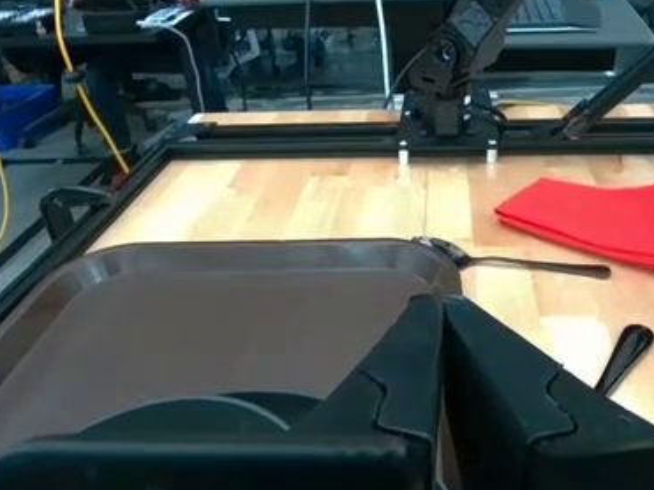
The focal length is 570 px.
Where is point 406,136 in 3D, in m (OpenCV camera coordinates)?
(0.102, -0.138, 0.718)

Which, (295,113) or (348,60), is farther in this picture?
(348,60)

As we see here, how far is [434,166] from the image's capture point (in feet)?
2.293

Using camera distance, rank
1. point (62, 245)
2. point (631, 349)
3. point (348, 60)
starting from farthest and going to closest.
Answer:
point (348, 60)
point (62, 245)
point (631, 349)

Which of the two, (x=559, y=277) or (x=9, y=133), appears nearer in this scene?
(x=559, y=277)

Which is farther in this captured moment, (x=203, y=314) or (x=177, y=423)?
(x=203, y=314)

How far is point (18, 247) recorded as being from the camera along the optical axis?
2.319 metres

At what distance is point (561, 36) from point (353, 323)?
69.7 centimetres

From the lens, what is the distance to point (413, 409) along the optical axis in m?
0.065

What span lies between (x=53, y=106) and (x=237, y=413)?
3.572m

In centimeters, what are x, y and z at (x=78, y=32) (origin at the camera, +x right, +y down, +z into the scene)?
(-81.6, -70.2, 192.3)

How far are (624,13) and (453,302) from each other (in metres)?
1.098

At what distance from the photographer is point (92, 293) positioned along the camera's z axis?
1.755ft

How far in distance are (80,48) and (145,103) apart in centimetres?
100.4

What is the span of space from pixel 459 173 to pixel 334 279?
0.805ft

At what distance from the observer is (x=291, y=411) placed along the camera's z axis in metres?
0.353

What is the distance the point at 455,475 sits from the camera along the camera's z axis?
0.334 meters

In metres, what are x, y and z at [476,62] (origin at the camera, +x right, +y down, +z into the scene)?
(0.170, -0.207, 0.628)

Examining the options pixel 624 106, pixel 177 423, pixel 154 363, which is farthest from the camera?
pixel 624 106

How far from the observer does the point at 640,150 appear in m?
0.669

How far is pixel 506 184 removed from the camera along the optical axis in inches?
25.17

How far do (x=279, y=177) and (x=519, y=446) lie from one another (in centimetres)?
66.4

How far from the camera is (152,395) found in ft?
1.380
